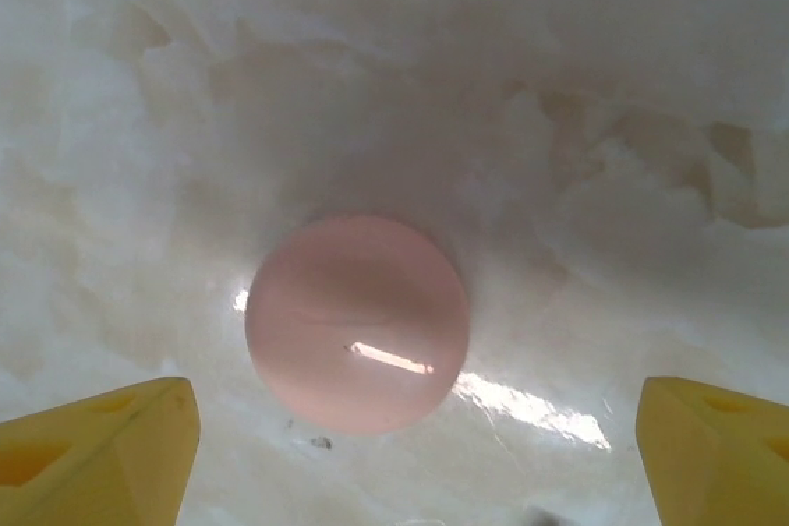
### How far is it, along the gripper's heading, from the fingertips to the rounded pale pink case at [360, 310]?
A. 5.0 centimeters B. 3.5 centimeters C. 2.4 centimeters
C. 2.4 centimeters

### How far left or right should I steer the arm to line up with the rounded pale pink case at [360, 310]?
left: 1.2 centimeters

